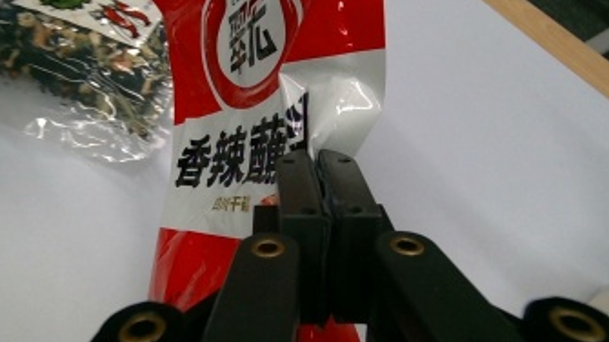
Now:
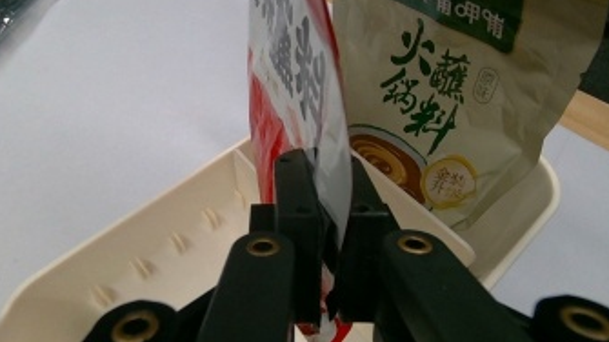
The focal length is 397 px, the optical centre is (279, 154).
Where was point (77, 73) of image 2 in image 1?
hidden
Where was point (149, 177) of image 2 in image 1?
hidden
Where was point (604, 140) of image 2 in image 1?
out of view
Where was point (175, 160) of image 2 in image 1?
hidden
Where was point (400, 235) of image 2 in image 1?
on the gripper
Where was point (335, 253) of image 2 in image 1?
on the gripper
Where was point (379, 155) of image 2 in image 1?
out of view
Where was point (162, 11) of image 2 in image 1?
hidden
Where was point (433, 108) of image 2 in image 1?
out of view
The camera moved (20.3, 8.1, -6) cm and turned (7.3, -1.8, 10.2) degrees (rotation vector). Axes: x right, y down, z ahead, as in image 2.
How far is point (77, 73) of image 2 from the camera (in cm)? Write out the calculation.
In image 1: hidden, so can't triangulate
Depth: about 35.4 cm
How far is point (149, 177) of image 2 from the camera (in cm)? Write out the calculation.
In image 1: hidden, so can't triangulate
Depth: about 28.7 cm
